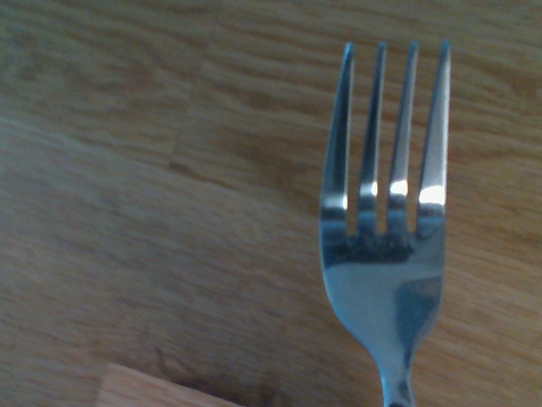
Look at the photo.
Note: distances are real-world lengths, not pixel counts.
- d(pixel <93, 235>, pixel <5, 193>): 0.025 metres.
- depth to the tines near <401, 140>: 0.166 metres.
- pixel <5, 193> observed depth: 0.172 metres.
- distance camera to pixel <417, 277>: 0.159 metres.
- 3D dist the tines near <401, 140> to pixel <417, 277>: 0.033 metres.
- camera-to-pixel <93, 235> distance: 0.170 metres.
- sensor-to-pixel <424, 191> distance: 0.166 metres.
